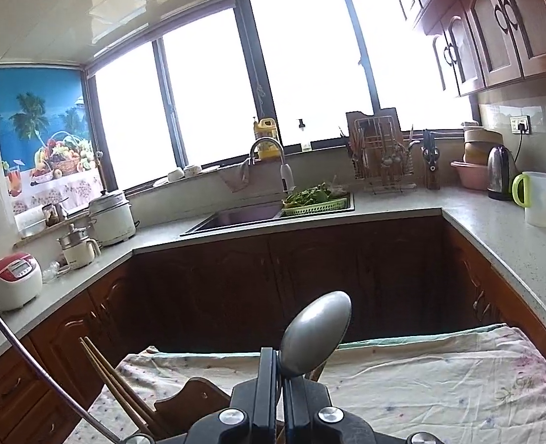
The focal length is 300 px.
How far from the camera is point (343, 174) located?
5.267 ft

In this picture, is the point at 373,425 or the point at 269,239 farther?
the point at 269,239

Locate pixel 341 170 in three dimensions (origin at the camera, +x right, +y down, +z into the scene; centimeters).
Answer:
(36.9, -28.8, 160.6)

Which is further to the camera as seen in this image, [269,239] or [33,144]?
[33,144]

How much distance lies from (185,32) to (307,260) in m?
1.83

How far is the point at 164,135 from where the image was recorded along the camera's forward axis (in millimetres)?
2051

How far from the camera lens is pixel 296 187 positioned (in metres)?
1.68

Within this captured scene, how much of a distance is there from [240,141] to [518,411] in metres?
1.95

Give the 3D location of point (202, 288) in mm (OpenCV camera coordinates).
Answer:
(-340, 311, 1398)

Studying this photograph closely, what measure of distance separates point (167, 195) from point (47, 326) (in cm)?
123.7

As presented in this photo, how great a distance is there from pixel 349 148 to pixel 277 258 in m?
0.68

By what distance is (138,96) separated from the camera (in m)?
2.01

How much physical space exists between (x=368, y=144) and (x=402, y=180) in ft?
0.81

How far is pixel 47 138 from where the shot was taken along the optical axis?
1.61 m

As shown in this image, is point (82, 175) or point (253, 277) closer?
point (253, 277)

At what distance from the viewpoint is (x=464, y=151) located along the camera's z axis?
1.41 meters

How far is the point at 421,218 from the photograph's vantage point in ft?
3.49

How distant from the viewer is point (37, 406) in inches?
27.39

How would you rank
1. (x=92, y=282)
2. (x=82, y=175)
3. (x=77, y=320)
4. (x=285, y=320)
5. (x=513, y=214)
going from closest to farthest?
(x=513, y=214)
(x=77, y=320)
(x=92, y=282)
(x=285, y=320)
(x=82, y=175)

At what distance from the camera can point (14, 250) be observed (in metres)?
1.19

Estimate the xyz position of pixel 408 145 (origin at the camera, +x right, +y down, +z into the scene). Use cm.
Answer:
(65.7, -39.9, 136.4)

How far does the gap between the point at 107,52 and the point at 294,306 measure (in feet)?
7.74

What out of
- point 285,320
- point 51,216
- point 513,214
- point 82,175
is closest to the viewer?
point 513,214
